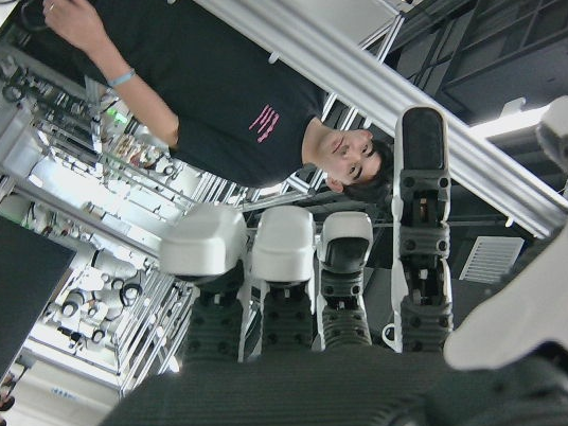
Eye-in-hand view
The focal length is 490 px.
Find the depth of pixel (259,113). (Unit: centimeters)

113.5 cm

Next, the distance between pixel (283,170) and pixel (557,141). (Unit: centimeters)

111.9 cm

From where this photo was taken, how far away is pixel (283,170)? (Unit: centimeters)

121.7 cm

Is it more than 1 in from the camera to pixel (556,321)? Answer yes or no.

Yes

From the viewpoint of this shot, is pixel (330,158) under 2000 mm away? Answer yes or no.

Yes

